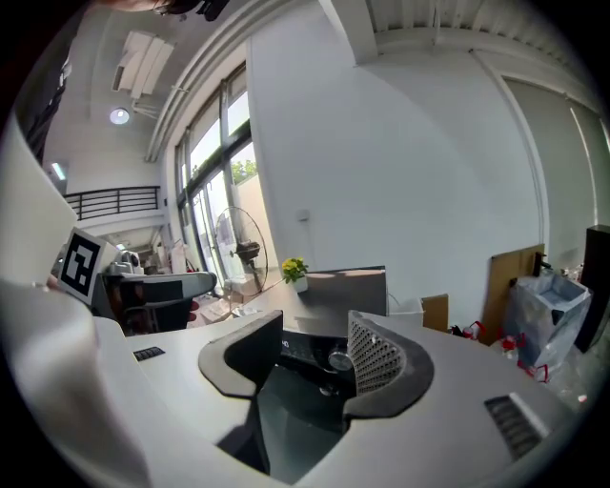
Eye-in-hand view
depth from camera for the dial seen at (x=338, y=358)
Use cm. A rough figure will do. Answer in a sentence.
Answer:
The dial seen at (x=338, y=358) has a depth from the camera of 29 cm.
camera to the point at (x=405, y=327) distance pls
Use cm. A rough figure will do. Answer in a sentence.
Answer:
From the look of it, the point at (x=405, y=327) is 7 cm from the camera.
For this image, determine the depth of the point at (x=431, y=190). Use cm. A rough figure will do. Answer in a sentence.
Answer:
From the look of it, the point at (x=431, y=190) is 72 cm from the camera.
